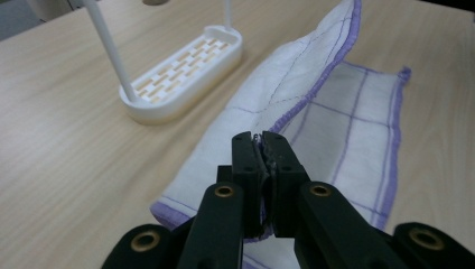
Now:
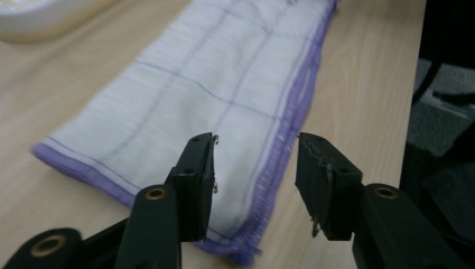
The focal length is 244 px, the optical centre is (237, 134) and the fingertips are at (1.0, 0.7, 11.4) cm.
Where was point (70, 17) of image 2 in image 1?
[188, 101]
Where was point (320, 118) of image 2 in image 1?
[419, 209]
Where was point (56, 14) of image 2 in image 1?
[182, 101]
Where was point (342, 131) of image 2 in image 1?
[444, 224]
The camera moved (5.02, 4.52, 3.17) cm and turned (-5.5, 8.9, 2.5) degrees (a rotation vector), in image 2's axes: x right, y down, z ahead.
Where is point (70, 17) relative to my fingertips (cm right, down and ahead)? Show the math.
Same point in image 1: (188, 101)
Lens distortion: small
Corrected for the turn = (188, 101) rotated by (5.5, -8.9, -2.5) degrees = (144, 78)
Disparity in x = 144 − 70 = 74 px
Pixels from centre = 144 − 237 = -93 px
Depth = (focal length × move right − pixels from centre × move ahead) / disparity = (244 × 5.02 − (-93) × 3.17) / 74 = (1224.88 − (-294.81)) / 74 = 1519.69 / 74 = 20.5 cm
Right of the camera ≈ -14.3 cm
Down from the camera ≈ -10.0 cm
From the fingertips = (right, down, depth) − fingertips = (-14.3, -10.0, 20.5) − (1.0, 0.7, 11.4) = (-15.3, -10.7, 9.1) cm
Is that point where the fingertips would close? no
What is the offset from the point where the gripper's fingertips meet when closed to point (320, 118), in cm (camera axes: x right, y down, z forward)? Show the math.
Same point in image 1: (419, 209)
Lens distortion: small
Corrected for the turn = (419, 209) rotated by (5.5, -8.9, -2.5) degrees = (365, 172)
Disparity in y = 172 − 118 = 54 px
Pixels from centre = 172 − 134 = 38 px
Depth = (focal length × move down − pixels from centre × move ahead) / disparity = (244 × 4.52 − 38 × 3.17) / 54 = (1102.88 − 120.46) / 54 = 982.42 / 54 = 18.2 cm
Right of the camera = (x − centre x) × depth / focal length = (320 − 237) × 18.2 / 244 = 6.2 cm
Down from the camera = (y − centre y) × depth / focal length = (118 − 134) × 18.2 / 244 = -1.2 cm
From the fingertips = (right, down, depth) − fingertips = (6.2, -1.2, 18.2) − (1.0, 0.7, 11.4) = (5.2, -1.9, 6.8) cm
Is that point where the fingertips would close? no
